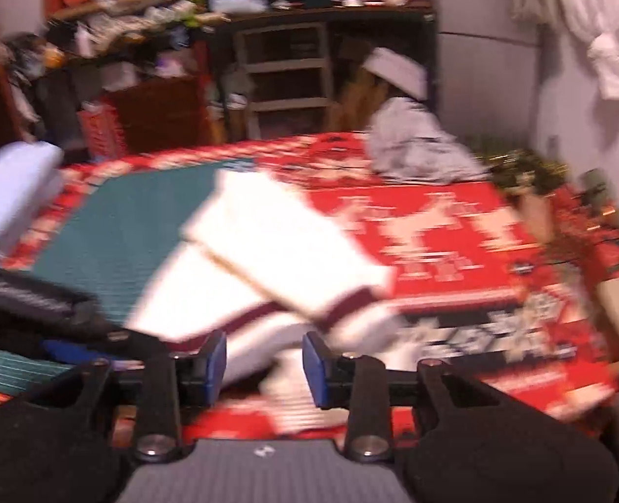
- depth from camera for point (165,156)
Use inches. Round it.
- about 26 in
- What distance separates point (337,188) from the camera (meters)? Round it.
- about 0.50 m
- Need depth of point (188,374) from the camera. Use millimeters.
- about 88 mm
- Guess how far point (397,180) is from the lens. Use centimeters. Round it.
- about 50 cm
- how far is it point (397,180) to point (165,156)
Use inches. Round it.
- about 18 in
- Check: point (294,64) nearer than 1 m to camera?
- no
